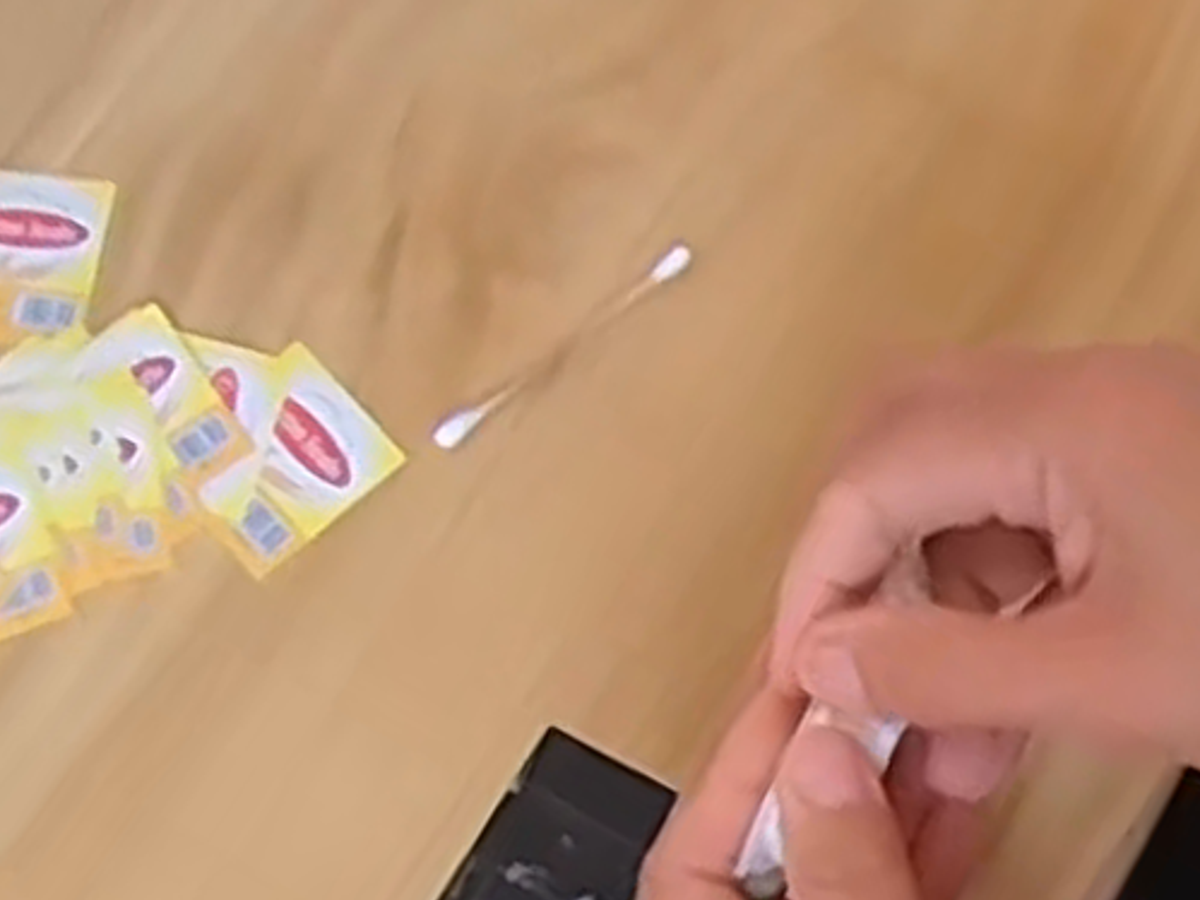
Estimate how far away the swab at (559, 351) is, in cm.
39.4
